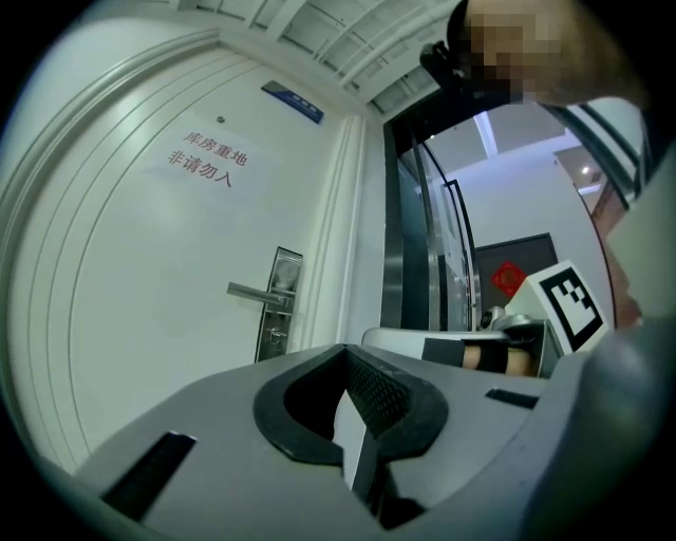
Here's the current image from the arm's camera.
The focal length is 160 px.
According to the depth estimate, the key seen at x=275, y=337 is 32.4cm from the camera.
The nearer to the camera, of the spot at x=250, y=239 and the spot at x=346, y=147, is the spot at x=250, y=239.
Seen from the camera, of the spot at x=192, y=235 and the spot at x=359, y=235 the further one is the spot at x=359, y=235.
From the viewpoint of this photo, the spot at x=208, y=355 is 23.8cm away.
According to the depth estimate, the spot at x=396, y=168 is 71.8cm from the camera.
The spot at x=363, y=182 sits 59.9cm from the camera.
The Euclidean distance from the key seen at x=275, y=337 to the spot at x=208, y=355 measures 14.4cm.
